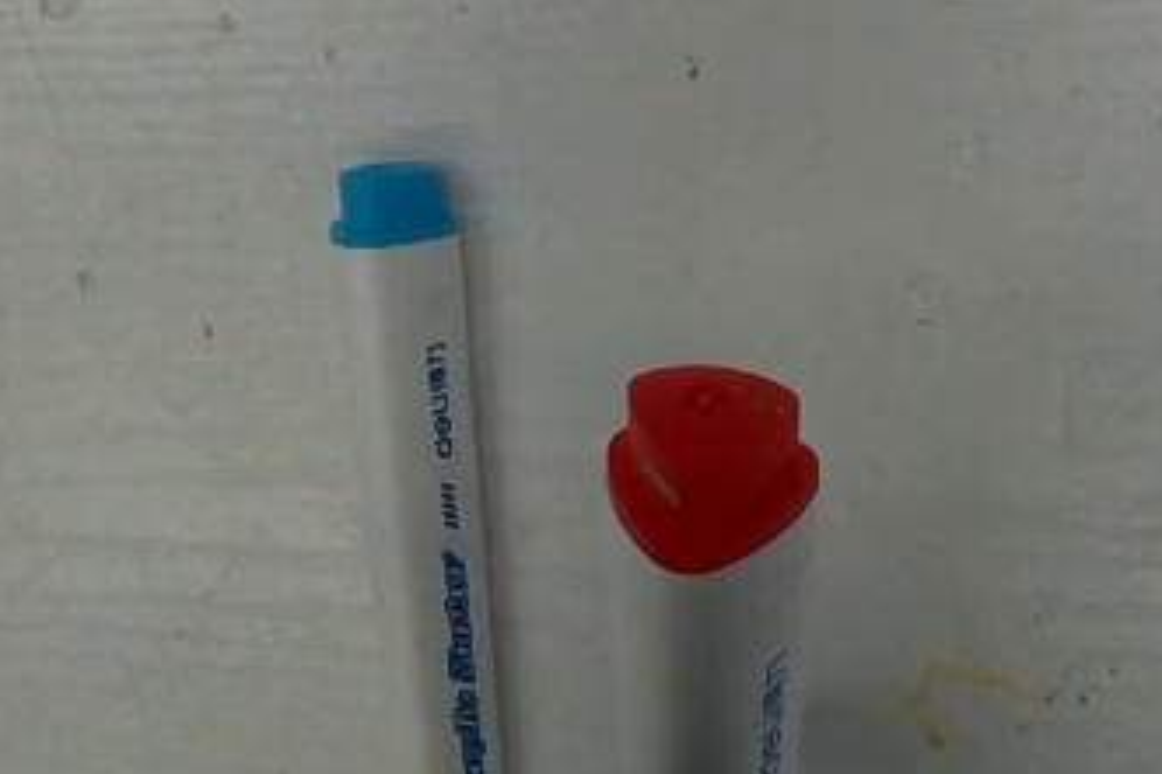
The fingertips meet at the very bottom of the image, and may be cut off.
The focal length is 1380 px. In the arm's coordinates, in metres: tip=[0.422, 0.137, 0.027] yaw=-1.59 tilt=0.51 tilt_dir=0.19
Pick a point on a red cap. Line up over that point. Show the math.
Red cap: at (712, 471)
Spot straight below the gripper: (721, 693)
Error right in the picture ~ 0.007 m
Error up in the picture ~ 0.046 m
Picture right, in the arm's axes = (cos(yaw), sin(yaw)) = (cos(-1.59), sin(-1.59)) = (-0.019, -1.000)
Picture up, in the arm's axes = (-sin(yaw), cos(yaw)) = (1.000, -0.019)
Move = error right * picture right + error up * picture up = 0.007 * (-0.019, -1.000) + 0.046 * (1.000, -0.019) = (0.046, -0.008) m
Target = tip + move = (0.422, 0.137) + (0.046, -0.008) = (0.468, 0.129) m
Length of the move = sqrt(0.046**2 + (-0.008)**2) = 0.047 m
Lined up before moving (within 0.02 m)? 0.047 >= 0.02, so no
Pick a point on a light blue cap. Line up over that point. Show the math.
Light blue cap: at (393, 197)
Spot straight below the gripper: (721, 693)
Error right in the picture ~ -0.031 m
Error up in the picture ~ 0.057 m
Picture right, in the arm's axes = (cos(yaw), sin(yaw)) = (cos(-1.59), sin(-1.59)) = (-0.019, -1.000)
Picture up, in the arm's axes = (-sin(yaw), cos(yaw)) = (1.000, -0.019)
Move = error right * picture right + error up * picture up = -0.031 * (-0.019, -1.000) + 0.057 * (1.000, -0.019) = (0.058, 0.030) m
Target = tip + move = (0.422, 0.137) + (0.058, 0.030) = (0.480, 0.167) m
Length of the move = sqrt(0.058**2 + 0.030**2) = 0.065 m
Lined up before moving (within 0.02 m)? 0.065 >= 0.02, so no
